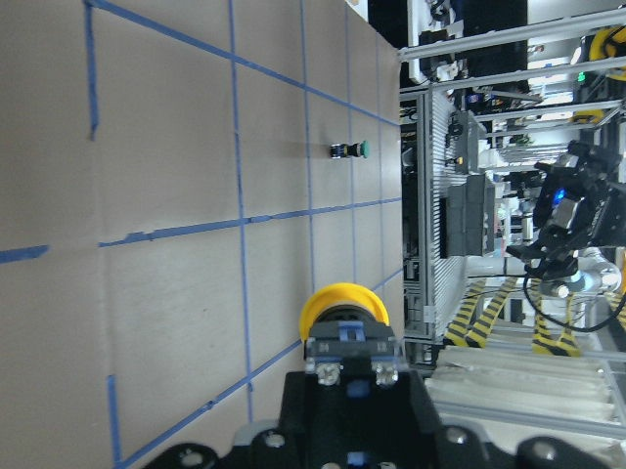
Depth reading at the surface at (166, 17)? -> around 53.9 centimeters
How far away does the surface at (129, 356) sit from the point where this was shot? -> around 48.9 centimeters
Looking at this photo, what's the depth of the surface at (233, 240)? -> around 66.2 centimeters
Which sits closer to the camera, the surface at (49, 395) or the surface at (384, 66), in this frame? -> the surface at (49, 395)
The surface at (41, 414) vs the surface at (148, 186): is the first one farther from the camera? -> no
